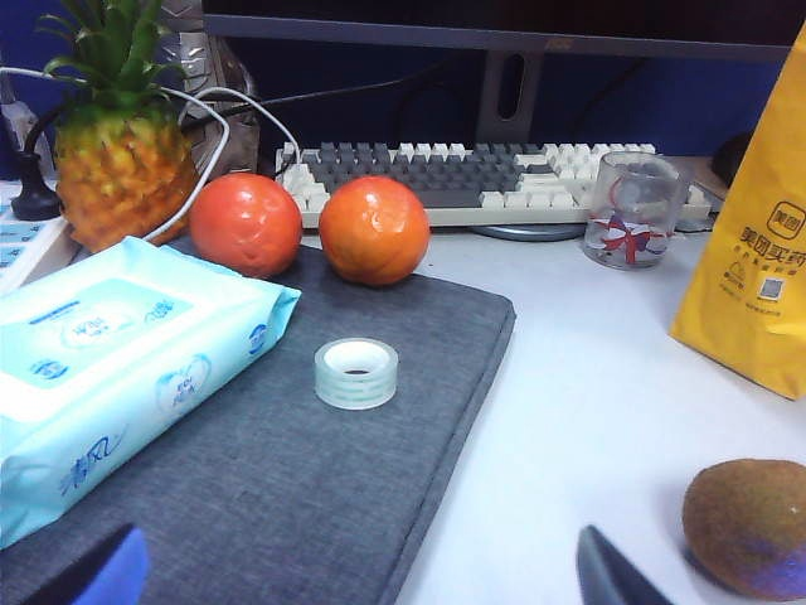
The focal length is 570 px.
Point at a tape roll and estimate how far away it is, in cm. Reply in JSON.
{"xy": [354, 368], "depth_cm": 31.2}
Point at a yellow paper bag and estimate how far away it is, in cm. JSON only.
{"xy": [743, 309], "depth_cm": 37.2}
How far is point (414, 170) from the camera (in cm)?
58.0
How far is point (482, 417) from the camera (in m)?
0.34
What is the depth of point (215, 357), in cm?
29.0
